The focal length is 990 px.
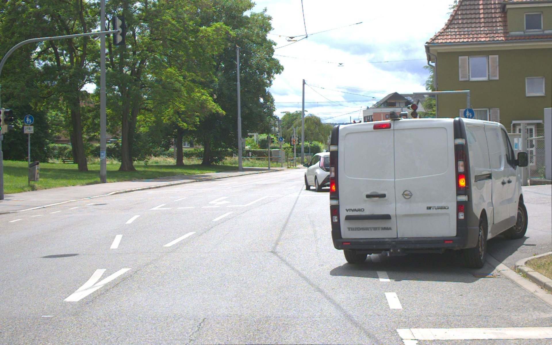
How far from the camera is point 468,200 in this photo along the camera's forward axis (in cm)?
1195

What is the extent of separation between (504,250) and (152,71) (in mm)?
54607

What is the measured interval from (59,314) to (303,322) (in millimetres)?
2319

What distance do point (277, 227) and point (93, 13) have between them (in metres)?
46.3

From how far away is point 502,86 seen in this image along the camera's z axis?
5120cm

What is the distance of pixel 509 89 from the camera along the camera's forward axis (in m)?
51.1

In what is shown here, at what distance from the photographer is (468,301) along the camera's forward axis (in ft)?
33.1

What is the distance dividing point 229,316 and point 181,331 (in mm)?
898

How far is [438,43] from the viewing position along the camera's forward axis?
51.2 meters

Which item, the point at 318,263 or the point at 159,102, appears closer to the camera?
the point at 318,263

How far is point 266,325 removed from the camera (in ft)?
29.5

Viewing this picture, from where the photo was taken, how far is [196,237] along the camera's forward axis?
1790cm

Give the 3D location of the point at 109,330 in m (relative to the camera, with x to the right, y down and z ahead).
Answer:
(-1.43, 1.39, 8.55)

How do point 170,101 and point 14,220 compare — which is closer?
point 14,220

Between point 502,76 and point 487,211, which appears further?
point 502,76

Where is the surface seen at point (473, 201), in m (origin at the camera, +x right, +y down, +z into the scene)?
(2.41, 0.39, 11.92)

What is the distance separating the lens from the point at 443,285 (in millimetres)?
11299

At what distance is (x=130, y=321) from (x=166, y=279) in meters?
3.01

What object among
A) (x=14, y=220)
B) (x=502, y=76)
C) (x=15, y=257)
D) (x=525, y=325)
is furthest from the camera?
(x=502, y=76)

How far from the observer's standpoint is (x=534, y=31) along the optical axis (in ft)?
167

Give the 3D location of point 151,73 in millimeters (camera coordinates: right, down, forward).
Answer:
(-8201, -6315, 65659)

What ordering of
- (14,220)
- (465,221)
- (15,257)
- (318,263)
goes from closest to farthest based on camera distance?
(465,221) → (318,263) → (15,257) → (14,220)

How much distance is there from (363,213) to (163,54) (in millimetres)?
51788
